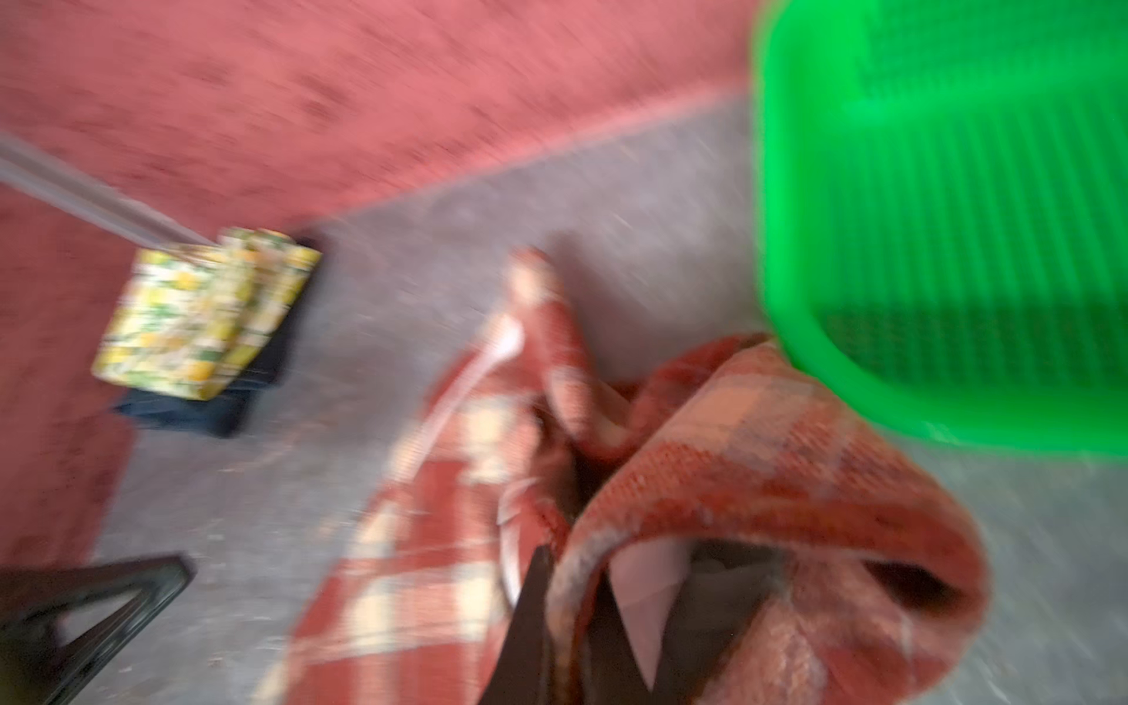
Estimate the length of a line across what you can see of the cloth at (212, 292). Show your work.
Physical size ≈ 19.9 cm
Edge pixels: (170, 395), (239, 228)
Size in pixels = sqrt((239 - 170)^2 + (395 - 228)^2) = 181 px
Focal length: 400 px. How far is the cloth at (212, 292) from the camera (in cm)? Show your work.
Depth = focal length * physical size / size in pixels = 400 * 19.9 / 181 = 44.0 cm
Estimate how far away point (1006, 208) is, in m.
0.235
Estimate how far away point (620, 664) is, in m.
0.062
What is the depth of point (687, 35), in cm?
32.5
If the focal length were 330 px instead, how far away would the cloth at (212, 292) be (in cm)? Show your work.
Depth = focal length * physical size / size in pixels = 330 * 19.9 / 181 = 36.3 cm
